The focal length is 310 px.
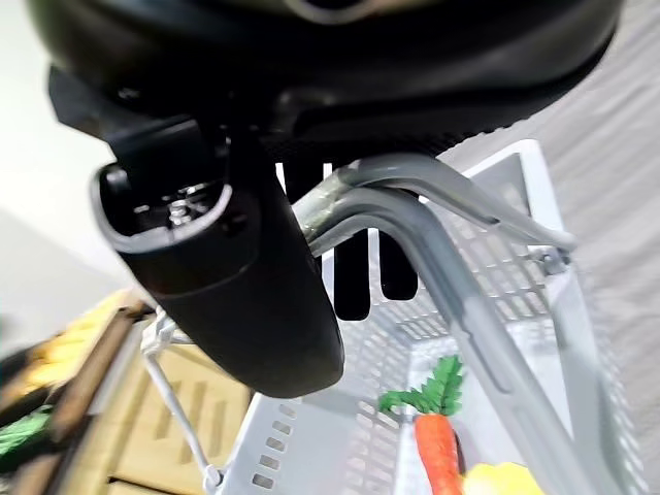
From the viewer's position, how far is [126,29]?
0.039 metres

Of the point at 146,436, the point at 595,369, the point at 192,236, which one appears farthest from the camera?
the point at 146,436

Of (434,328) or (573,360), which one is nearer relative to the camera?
(573,360)

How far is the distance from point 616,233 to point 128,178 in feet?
3.283

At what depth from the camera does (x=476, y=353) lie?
2.78 inches

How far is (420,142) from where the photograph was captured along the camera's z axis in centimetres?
6.4

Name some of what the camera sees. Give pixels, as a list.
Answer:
- twin handles (433, 248)

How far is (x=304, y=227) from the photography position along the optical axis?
78 millimetres

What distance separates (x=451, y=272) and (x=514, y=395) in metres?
0.031

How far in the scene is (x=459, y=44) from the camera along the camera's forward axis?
4.4 centimetres

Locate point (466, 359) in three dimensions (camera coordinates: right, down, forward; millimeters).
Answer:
(32, 24, 73)

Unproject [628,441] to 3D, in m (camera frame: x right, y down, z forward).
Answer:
(0.156, 0.096, 0.157)

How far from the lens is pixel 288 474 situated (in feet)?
0.847

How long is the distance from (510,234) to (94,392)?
1030 millimetres

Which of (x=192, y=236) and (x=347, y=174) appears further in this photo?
(x=347, y=174)

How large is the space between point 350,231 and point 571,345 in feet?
0.476

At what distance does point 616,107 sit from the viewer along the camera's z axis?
0.985 m

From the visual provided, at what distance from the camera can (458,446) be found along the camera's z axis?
29.3 cm
